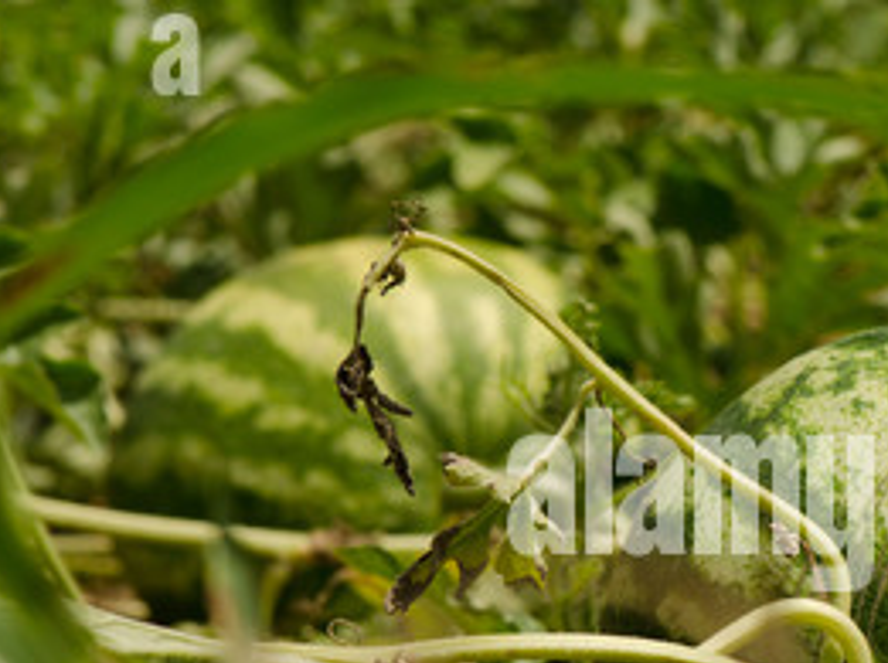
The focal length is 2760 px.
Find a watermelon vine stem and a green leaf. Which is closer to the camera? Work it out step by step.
Watermelon vine stem: pixel (631, 399), depth ≈ 99.2 cm
Green leaf: pixel (447, 96), depth ≈ 78.1 cm
Depths: 78.1 < 99.2
Answer: green leaf
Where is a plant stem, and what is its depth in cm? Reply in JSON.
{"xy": [518, 647], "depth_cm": 94.5}
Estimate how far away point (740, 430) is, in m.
1.067
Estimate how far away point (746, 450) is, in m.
1.050
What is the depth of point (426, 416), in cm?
138.2
